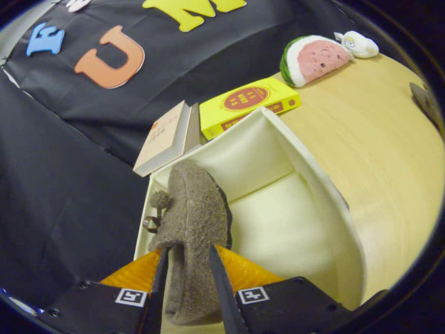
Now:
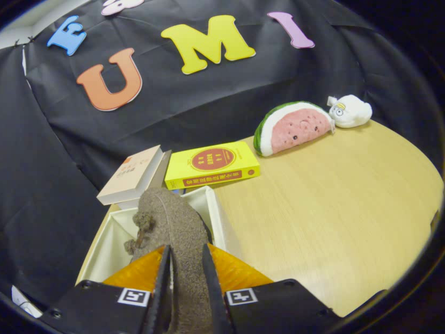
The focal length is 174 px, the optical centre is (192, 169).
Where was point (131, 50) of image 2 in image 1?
[119, 26]
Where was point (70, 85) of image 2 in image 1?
[70, 77]
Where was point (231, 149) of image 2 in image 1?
[261, 85]
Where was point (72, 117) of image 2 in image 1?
[83, 105]
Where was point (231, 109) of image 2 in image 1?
[245, 54]
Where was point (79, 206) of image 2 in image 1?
[119, 189]
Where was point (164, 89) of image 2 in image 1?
[169, 50]
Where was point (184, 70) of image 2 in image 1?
[182, 29]
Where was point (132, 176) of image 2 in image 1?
[165, 136]
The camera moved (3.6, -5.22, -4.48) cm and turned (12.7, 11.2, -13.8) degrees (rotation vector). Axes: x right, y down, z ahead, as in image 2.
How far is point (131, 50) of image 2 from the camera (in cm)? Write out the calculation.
In image 1: (119, 26)
Lens distortion: too large to triangulate
Estimated depth ≈ 58.3 cm
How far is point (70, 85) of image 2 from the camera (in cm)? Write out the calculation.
In image 1: (70, 77)
Lens distortion: too large to triangulate
Estimated depth ≈ 64.2 cm
